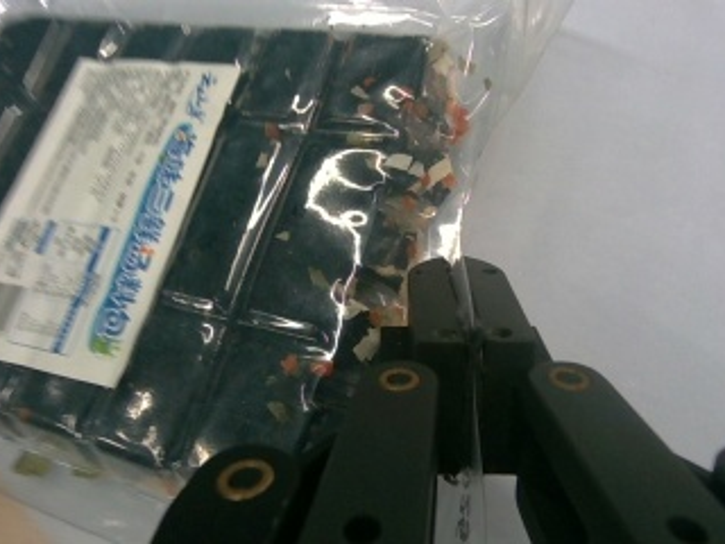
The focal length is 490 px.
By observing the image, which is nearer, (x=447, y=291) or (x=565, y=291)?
(x=447, y=291)

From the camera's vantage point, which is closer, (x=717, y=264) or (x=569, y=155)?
(x=717, y=264)

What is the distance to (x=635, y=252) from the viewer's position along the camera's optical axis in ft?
0.438

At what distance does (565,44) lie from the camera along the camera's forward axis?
6.39 inches

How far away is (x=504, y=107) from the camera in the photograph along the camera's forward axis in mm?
159

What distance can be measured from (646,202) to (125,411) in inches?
5.87

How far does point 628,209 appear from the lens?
0.138m

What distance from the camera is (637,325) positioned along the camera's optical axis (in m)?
0.127

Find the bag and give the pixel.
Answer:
[211,205]

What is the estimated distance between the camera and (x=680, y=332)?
12.4 centimetres

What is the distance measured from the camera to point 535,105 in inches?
6.18

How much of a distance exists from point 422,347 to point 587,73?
0.128m

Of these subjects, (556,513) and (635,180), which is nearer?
(556,513)

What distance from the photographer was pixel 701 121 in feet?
0.467

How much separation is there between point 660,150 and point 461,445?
11.8cm

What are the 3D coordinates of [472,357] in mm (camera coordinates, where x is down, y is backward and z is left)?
(14, -79, -18)

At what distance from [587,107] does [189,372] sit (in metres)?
0.140

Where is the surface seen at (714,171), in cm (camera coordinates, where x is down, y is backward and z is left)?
(-3.0, -13.6, -10.5)
